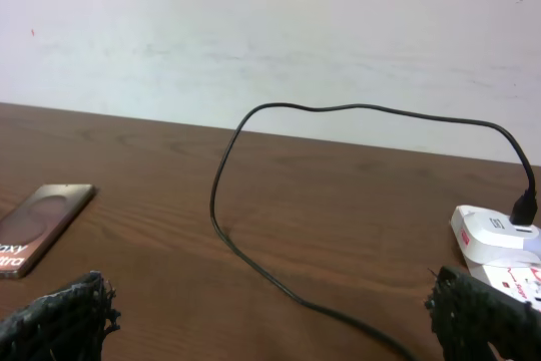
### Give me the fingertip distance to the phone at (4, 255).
351 millimetres

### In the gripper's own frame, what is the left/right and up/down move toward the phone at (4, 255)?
263 millimetres to the left and 134 millimetres down

